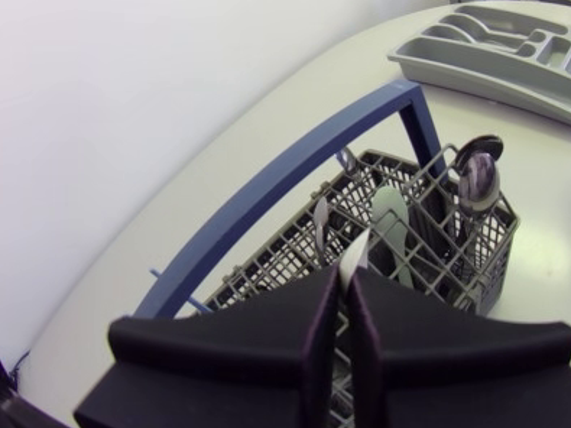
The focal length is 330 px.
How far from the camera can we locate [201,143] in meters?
0.710

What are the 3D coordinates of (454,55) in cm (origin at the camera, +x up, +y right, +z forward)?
(27.3, 28.4, 46.1)

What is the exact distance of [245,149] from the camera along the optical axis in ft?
2.002

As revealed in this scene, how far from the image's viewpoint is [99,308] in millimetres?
527

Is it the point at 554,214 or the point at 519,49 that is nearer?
the point at 554,214

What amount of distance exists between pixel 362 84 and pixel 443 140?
0.246 m

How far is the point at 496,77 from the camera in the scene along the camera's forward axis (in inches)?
16.36

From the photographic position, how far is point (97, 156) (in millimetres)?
581

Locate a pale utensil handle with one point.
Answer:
(359,247)

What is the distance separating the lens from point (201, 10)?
577mm

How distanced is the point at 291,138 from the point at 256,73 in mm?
260

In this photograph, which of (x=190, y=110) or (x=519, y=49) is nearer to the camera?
(x=519, y=49)

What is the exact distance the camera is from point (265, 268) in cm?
25.2

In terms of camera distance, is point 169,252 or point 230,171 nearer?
point 169,252

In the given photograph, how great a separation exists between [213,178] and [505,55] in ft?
1.796

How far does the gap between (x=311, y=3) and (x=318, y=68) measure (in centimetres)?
19.5

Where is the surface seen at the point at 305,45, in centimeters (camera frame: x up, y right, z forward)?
(42.6, 4.0, 75.6)

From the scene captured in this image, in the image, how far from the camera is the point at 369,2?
79.8 cm
